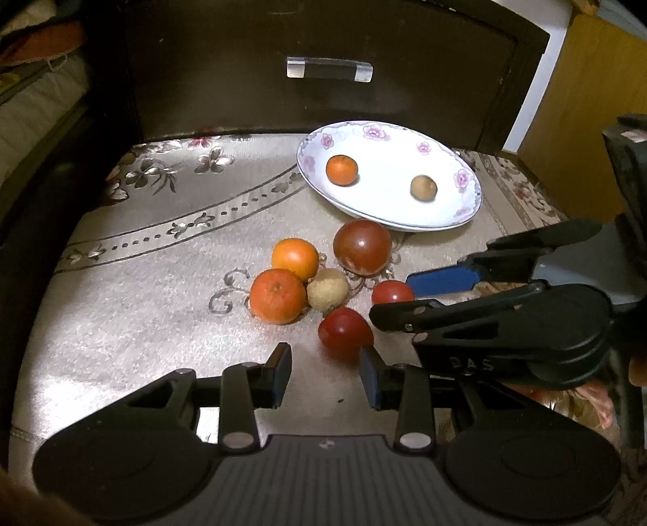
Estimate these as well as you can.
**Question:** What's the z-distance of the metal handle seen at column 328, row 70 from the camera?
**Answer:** Approx. 252 millimeters.

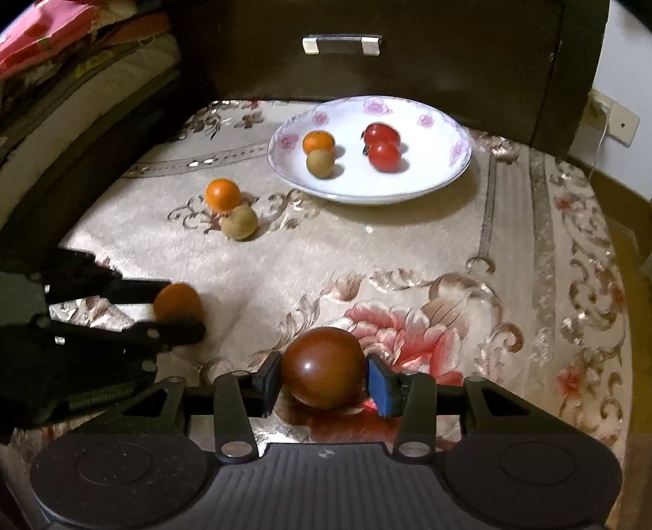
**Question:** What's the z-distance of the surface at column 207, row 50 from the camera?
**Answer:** Approx. 315 millimeters.

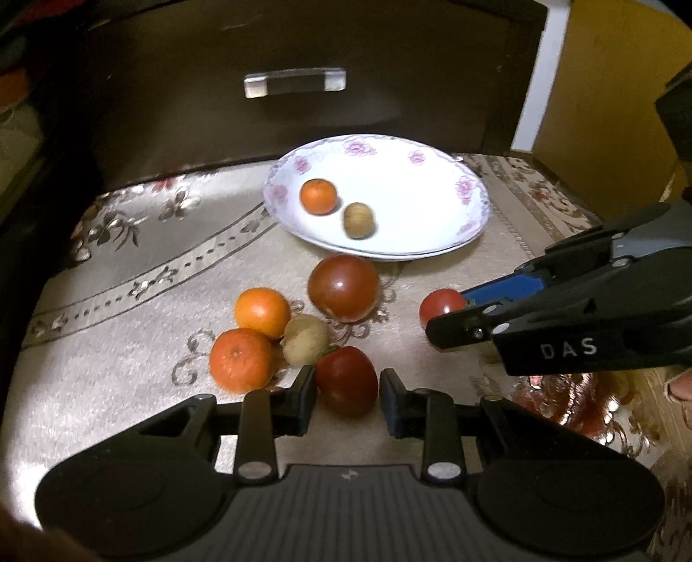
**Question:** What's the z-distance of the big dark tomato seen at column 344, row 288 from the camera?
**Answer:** Approx. 175 millimeters.

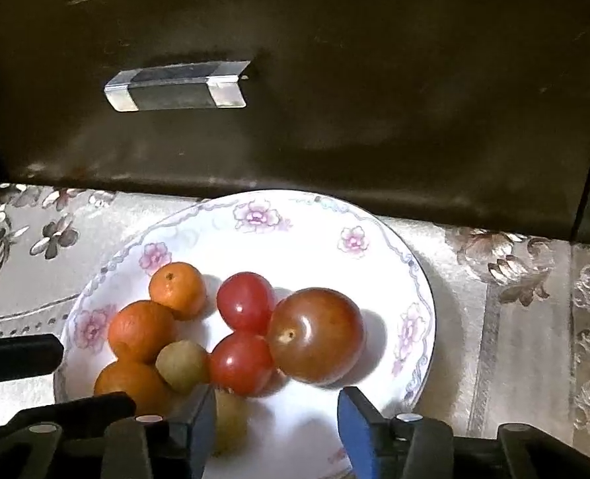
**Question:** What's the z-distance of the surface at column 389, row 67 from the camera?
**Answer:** Approx. 223 millimeters.

